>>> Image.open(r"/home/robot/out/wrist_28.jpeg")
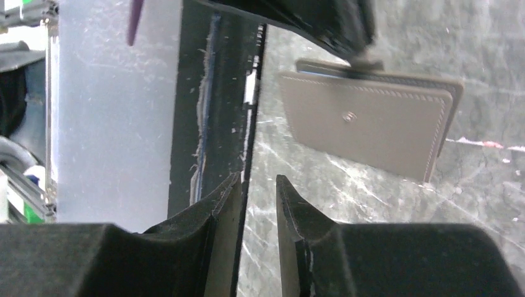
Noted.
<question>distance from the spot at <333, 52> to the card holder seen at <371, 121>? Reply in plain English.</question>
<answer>Roughly 8.1 cm.</answer>
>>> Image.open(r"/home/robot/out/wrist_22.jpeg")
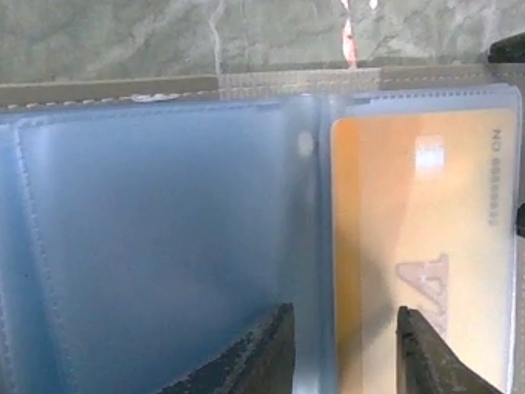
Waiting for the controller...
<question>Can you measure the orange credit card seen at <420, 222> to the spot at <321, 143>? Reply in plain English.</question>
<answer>roughly 3.4 cm</answer>
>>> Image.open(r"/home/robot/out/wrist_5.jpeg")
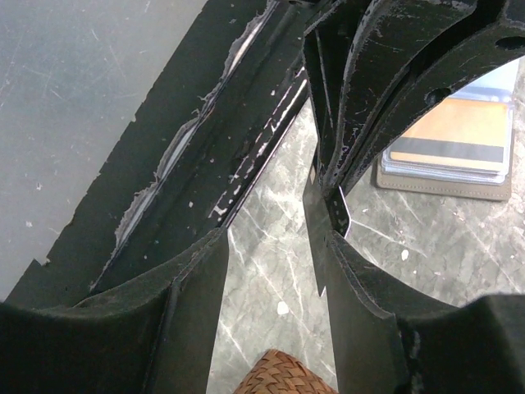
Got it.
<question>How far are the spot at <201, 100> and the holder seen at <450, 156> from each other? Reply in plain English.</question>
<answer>About 21.0 cm.</answer>
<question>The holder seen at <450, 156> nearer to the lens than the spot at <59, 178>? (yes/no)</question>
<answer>yes</answer>
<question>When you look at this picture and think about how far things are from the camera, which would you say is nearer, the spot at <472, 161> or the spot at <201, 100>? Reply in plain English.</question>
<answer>It's the spot at <472, 161>.</answer>
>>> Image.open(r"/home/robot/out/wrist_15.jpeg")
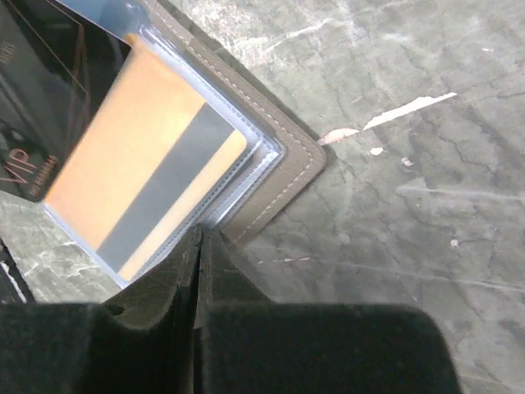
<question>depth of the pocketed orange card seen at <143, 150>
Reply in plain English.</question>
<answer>Roughly 14.1 cm.</answer>
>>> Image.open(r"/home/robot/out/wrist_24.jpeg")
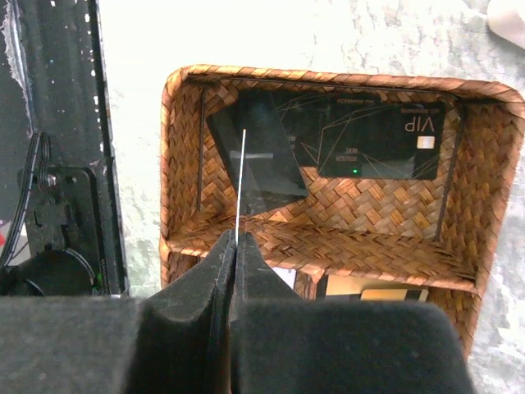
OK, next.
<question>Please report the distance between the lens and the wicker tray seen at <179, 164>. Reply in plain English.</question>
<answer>I'd estimate 23.2 cm.</answer>
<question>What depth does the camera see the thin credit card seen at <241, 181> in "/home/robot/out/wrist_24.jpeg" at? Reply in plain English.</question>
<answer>That's 27.6 cm.</answer>
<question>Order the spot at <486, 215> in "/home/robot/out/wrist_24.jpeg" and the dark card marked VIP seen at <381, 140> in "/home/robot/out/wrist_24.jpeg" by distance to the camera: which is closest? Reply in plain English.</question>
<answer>The spot at <486, 215> in "/home/robot/out/wrist_24.jpeg" is nearer.</answer>
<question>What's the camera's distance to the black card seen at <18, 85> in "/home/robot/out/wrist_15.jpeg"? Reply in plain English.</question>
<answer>Estimated at 12.4 cm.</answer>
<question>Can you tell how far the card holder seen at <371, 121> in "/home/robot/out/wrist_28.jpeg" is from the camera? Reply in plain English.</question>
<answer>18.3 cm, roughly.</answer>
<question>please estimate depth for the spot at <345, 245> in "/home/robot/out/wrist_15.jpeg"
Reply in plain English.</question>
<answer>It's roughly 14.0 cm from the lens.</answer>
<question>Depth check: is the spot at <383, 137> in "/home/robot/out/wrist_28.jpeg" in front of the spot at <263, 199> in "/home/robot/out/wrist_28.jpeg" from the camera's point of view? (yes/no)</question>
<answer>yes</answer>
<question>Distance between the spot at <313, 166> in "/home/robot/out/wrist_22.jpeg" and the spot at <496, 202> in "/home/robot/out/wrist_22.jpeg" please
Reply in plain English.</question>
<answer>I get 5.7 cm.</answer>
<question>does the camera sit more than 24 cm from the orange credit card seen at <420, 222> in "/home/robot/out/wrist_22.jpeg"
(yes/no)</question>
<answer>no</answer>
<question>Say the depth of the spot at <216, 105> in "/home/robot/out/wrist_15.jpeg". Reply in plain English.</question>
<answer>The spot at <216, 105> in "/home/robot/out/wrist_15.jpeg" sits about 13.1 cm away.</answer>
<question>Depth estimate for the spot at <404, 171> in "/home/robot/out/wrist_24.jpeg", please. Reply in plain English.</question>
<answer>Looks like 26.4 cm.</answer>
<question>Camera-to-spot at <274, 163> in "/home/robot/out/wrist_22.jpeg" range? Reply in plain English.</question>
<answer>The depth is 14.2 cm.</answer>
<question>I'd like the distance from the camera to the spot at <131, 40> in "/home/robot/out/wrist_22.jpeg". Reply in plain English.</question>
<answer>Looks like 13.0 cm.</answer>
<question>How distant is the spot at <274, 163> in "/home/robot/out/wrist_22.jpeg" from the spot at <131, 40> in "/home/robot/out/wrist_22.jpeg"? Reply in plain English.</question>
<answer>It's about 3.6 cm.</answer>
